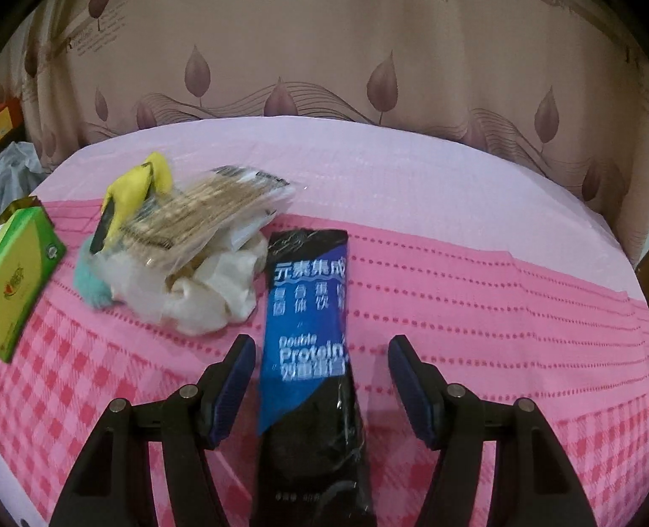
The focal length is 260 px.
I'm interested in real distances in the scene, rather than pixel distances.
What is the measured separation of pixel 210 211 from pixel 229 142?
200mm

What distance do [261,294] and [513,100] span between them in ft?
1.246

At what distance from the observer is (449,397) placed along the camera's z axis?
0.223ft

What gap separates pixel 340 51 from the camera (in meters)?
0.244

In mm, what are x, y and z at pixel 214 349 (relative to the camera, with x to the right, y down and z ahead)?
(-55, 43, 117)

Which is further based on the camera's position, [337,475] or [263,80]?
[263,80]

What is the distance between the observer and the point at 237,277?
12.4cm

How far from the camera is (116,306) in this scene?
122 millimetres

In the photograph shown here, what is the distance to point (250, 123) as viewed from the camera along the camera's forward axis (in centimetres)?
30.7

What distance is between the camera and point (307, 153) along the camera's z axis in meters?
0.247

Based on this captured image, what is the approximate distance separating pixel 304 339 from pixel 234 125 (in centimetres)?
32.1

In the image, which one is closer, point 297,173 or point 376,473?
point 376,473

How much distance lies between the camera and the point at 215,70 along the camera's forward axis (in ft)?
0.917

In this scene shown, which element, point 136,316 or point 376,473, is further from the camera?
point 136,316

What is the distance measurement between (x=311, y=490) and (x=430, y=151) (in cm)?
31.8

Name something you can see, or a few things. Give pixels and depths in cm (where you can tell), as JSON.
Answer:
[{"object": "white cloth", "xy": [205, 298], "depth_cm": 11.2}, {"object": "yellow toy", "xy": [128, 193], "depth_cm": 11.2}, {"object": "green tissue pack", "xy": [14, 276]}]

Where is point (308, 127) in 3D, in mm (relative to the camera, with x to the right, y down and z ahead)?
(-19, -169, 293)

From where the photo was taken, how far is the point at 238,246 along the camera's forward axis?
0.128 metres
